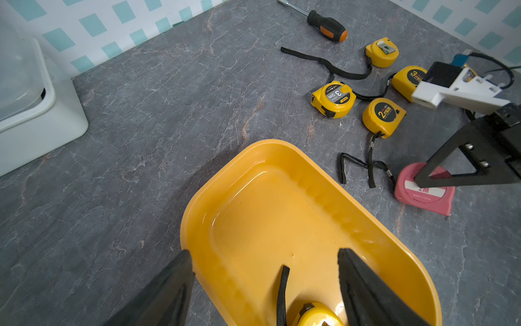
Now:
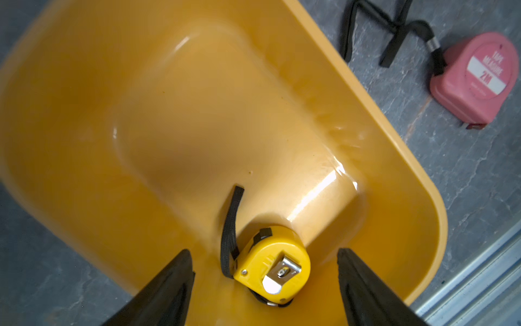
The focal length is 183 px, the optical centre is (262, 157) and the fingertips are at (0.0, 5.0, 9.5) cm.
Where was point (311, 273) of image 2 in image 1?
out of view
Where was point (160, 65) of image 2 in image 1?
[241, 188]
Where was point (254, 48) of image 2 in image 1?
[291, 179]
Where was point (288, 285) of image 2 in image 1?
out of view
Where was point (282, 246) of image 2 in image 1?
[323, 317]
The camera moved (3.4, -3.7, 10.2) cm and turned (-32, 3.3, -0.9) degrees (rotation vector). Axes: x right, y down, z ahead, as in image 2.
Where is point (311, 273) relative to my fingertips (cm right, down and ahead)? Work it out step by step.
Match in image 1: out of view, so can't triangulate
Depth ≈ 17.4 cm
Right of the camera ≈ 4.7 cm
Down from the camera ≈ 10.4 cm
From the fingertips = (right, down, depth) − fingertips = (4.7, 10.4, 17.4) − (0.0, 5.0, 9.5) = (4.7, 5.4, 7.9) cm
Is that point where the fingertips would close? no
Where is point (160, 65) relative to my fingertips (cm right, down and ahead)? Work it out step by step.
Match in image 1: (241, 188)
Lens distortion: small
With the camera's turn undone = (241, 188) rotated by (32, -3.3, 0.9) degrees = (229, 81)
Parallax in x = 229 − 160 = 69 px
Pixels from centre = 229 − 262 = -33 px
Depth = (focal length × move right − pixels from centre × move ahead) / parallax = (183 × 3.4 − (-33) × 10.2) / 69 = (622.2 − (-336.6)) / 69 = 958.8 / 69 = 13.9 cm
Right of the camera ≈ -7.8 cm
Down from the camera ≈ -6.6 cm
From the fingertips = (right, down, depth) − fingertips = (-7.8, -6.6, 13.9) − (0.0, 5.0, 9.5) = (-7.8, -11.6, 4.4) cm
Is that point where the fingertips would close? no
